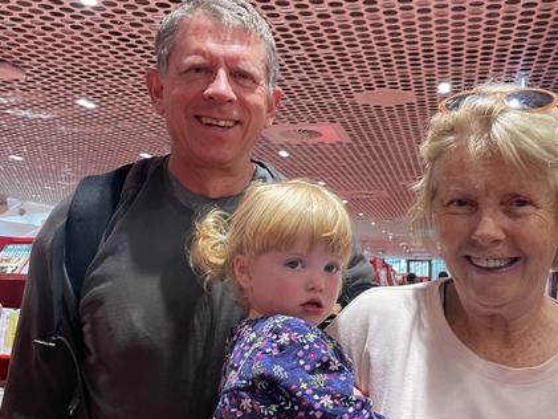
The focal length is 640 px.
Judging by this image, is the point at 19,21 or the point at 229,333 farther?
the point at 19,21

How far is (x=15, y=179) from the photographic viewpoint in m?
12.1

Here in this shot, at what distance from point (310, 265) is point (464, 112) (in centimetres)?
48

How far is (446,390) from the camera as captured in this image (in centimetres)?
126

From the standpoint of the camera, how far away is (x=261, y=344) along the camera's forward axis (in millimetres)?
1291

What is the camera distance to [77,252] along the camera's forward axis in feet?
5.12

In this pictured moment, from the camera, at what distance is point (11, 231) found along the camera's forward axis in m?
17.4

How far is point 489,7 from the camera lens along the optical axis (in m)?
3.91

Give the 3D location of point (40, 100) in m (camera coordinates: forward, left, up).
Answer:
(6.65, 2.38, 1.09)

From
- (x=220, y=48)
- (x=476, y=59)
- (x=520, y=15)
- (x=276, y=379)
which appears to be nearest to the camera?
(x=276, y=379)

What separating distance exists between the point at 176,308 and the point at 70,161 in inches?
358

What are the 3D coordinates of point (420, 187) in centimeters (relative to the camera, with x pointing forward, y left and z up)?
(138, -31, 5)

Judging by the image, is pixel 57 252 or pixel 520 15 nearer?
pixel 57 252

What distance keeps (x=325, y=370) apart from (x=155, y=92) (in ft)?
2.83

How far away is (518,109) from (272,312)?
0.68 m

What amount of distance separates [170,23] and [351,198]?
11.0m

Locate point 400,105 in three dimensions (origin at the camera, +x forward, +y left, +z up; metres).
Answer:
(6.12, -1.17, 1.00)

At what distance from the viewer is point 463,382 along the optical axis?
1.26 m

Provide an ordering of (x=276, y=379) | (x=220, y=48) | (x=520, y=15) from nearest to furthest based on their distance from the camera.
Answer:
1. (x=276, y=379)
2. (x=220, y=48)
3. (x=520, y=15)

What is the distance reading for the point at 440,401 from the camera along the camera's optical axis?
1257mm

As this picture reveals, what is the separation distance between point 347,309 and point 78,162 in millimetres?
9223

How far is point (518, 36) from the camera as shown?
4354mm
